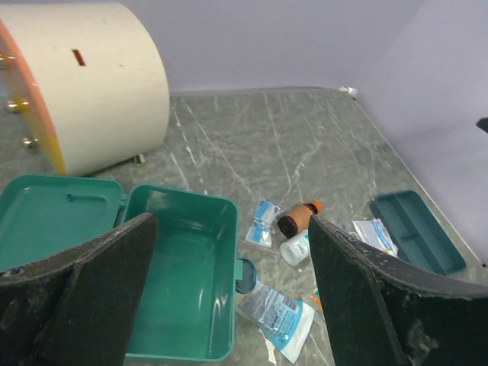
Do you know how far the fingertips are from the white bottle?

16.0 in

